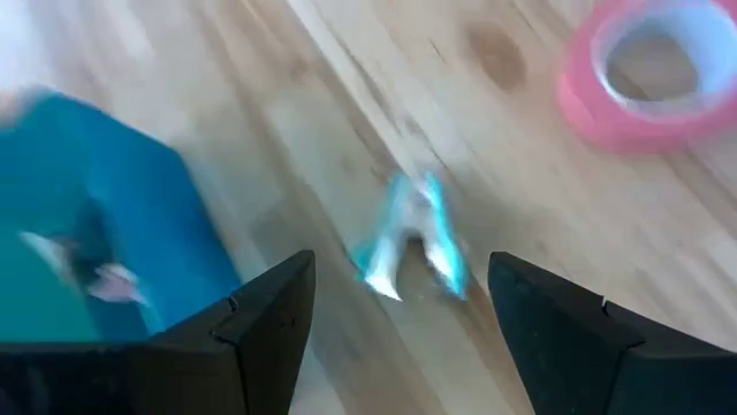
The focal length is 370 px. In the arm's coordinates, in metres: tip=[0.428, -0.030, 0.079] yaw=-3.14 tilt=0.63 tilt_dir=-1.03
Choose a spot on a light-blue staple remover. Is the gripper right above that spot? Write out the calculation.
Light-blue staple remover: at (441, 239)
Where the gripper would land: (435, 276)
Offset right in the image ≈ 0.003 m
Offset up in the image ≈ 0.015 m
Image right, in the arm's axes = (cos(yaw), sin(yaw)) = (cos(-3.14), sin(-3.14)) = (-1.000, -0.002)
Image up, in the arm's axes = (-sin(yaw), cos(yaw)) = (0.002, -1.000)
Move = offset right * image right + offset up * image up = 0.003 * (-1.000, -0.002) + 0.015 * (0.002, -1.000) = (-0.003, -0.015) m
New position = tip + move = (0.428, -0.030) + (-0.003, -0.015) = (0.425, -0.045) m
Length of the move = sqrt((-0.003)^2 + (-0.015)^2) = 0.015 m
Lined up (within 0.02 m)? 0.015 < 0.02, so yes
